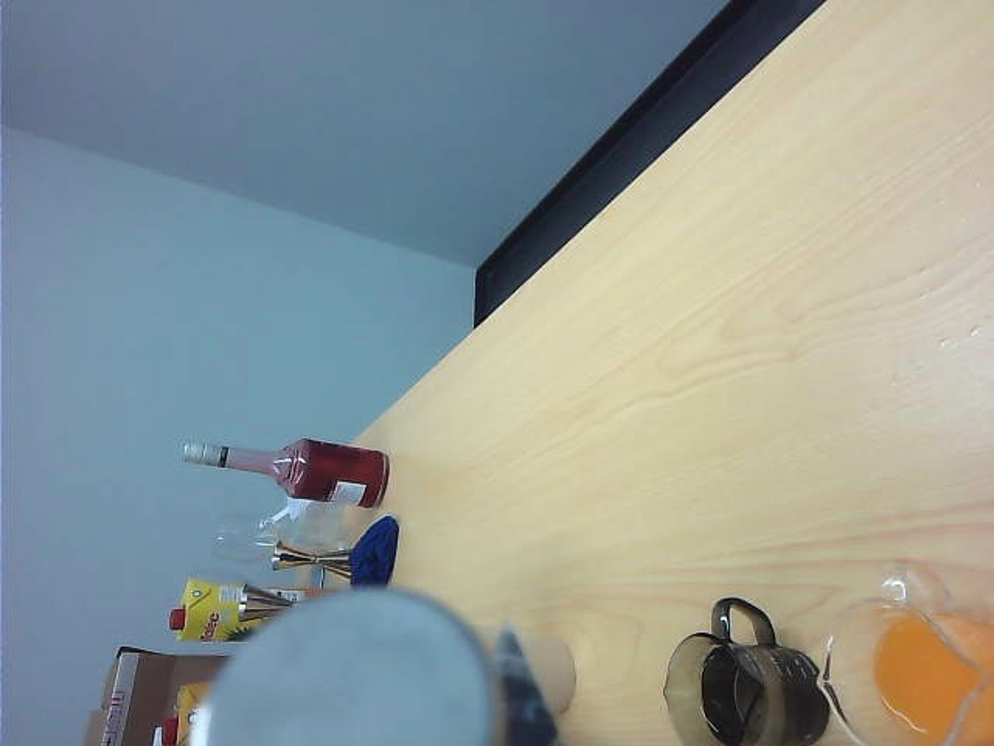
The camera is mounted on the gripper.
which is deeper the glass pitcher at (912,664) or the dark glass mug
The dark glass mug
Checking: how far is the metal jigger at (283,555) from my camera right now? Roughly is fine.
Around 105 centimeters
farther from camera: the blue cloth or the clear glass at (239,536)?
The clear glass
